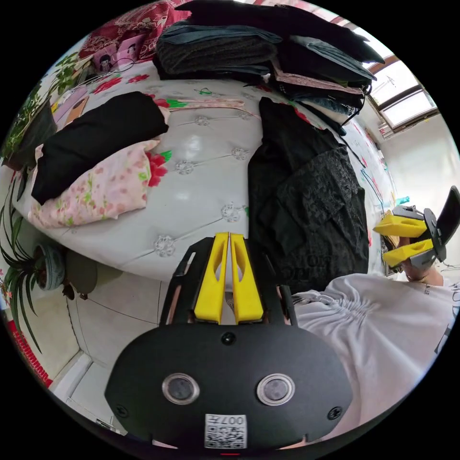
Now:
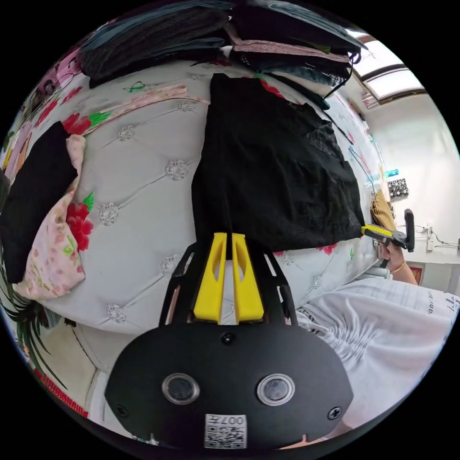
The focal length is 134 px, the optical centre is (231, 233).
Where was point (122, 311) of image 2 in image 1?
[173, 243]
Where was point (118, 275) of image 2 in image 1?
[181, 210]
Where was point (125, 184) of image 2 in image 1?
[201, 152]
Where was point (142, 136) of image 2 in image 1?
[214, 127]
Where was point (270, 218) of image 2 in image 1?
[298, 199]
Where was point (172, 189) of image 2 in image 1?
[236, 164]
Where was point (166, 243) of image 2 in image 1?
[228, 196]
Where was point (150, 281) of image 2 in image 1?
[209, 220]
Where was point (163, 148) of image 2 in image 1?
[230, 138]
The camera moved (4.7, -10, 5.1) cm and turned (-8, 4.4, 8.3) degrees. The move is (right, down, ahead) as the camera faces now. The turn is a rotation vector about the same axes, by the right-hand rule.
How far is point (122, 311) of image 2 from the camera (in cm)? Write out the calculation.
Match in image 1: (173, 243)
Lens distortion: too large to triangulate
Estimated depth ≈ 12.4 cm
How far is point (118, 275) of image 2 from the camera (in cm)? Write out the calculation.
Match in image 1: (181, 210)
Lens distortion: too large to triangulate
Estimated depth ≈ 12.9 cm
